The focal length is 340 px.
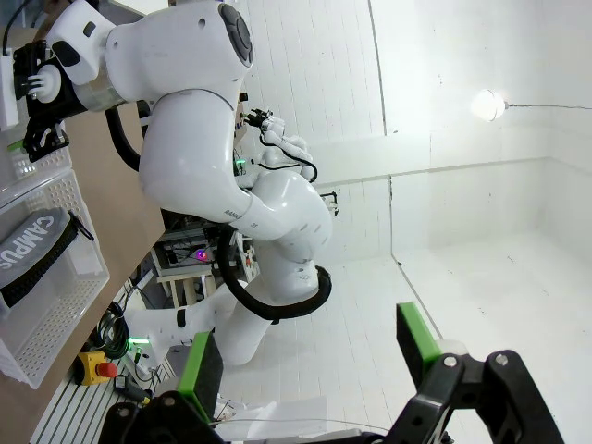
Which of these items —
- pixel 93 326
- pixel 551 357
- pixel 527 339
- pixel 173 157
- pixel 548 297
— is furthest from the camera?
pixel 548 297

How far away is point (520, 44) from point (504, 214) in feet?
8.466

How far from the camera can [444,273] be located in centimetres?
423.9

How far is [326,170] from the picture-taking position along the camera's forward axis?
415.8 centimetres

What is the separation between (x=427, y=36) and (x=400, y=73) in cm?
62.3

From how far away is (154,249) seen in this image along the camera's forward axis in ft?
9.003

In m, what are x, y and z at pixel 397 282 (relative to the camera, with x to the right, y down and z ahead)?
(1.322, 0.735, 4.299)

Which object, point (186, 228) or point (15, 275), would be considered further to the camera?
point (186, 228)

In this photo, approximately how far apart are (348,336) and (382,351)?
45.6cm

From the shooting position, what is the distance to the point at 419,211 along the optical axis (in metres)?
4.479

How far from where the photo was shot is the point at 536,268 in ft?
12.470

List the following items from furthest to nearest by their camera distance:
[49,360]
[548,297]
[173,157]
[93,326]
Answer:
[548,297]
[93,326]
[49,360]
[173,157]

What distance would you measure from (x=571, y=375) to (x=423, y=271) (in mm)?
2478

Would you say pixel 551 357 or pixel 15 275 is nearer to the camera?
pixel 15 275

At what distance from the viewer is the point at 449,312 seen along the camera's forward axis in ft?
11.713

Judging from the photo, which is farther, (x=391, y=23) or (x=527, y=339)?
(x=391, y=23)

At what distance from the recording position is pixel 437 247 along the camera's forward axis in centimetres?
476.7

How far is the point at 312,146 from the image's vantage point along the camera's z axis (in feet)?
13.171

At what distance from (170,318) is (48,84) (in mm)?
755

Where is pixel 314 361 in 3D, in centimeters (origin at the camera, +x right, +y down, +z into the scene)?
(18.3, 142.7, 339.0)

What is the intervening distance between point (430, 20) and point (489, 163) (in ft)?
6.966

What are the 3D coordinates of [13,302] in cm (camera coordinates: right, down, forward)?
(-35.4, 9.4, 30.2)

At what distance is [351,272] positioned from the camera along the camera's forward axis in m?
4.737
